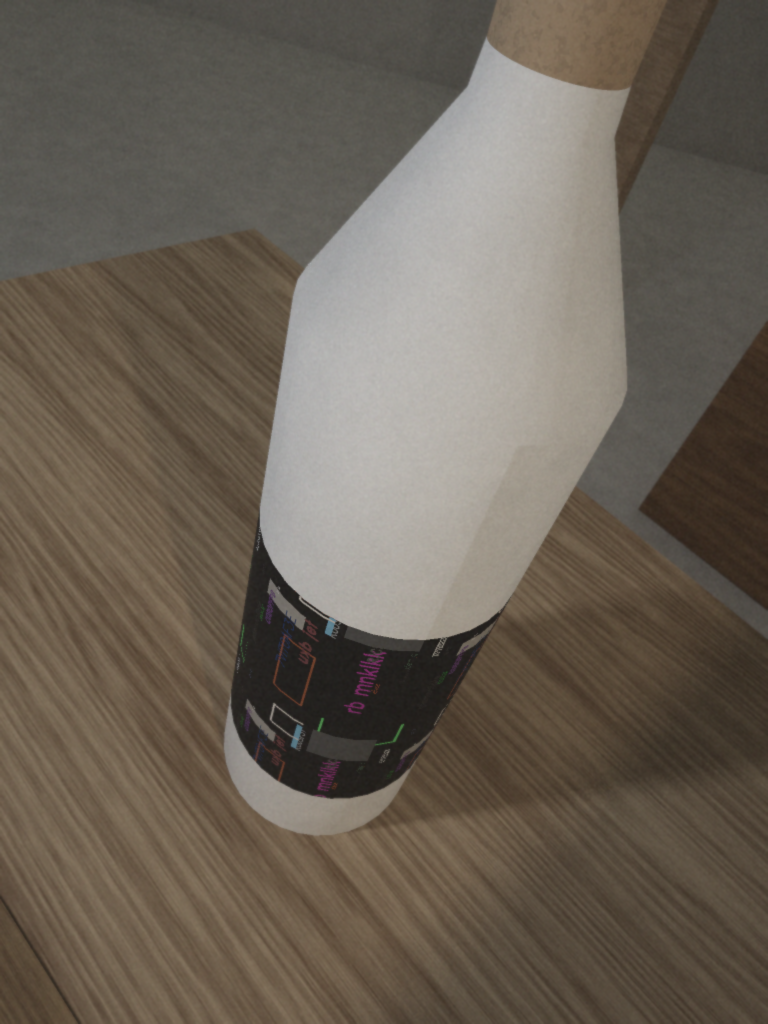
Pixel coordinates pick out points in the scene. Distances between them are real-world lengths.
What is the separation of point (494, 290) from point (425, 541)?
0.06 m

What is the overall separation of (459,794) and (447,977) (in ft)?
0.25

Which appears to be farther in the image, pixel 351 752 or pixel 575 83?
pixel 351 752

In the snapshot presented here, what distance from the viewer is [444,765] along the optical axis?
0.36 m

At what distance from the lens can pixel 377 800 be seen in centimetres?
31.6

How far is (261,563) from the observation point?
23.5cm

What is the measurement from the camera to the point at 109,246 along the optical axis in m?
1.69

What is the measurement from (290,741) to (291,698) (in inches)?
1.08

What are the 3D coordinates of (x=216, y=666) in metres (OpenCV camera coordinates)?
(-0.083, 0.076, 0.371)

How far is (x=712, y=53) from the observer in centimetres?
287.3

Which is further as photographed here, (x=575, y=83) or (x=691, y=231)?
(x=691, y=231)

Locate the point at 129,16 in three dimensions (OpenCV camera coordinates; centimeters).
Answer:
(-92.6, -180.3, 273.5)

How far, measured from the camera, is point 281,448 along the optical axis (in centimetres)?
20.1

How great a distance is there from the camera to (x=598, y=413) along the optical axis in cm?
17.4

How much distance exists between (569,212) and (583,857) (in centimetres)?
30.0

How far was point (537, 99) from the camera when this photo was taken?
14.0 centimetres

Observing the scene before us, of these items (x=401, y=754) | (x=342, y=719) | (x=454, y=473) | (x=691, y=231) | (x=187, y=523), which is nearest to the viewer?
(x=454, y=473)

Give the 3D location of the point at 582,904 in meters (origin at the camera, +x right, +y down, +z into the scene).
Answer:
(0.088, 0.174, 0.333)

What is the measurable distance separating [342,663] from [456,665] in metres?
0.04

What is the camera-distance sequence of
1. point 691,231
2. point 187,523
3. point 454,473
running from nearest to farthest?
point 454,473, point 187,523, point 691,231

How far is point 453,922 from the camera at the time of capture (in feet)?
1.03

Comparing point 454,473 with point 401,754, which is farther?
point 401,754

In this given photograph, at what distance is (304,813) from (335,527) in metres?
0.17
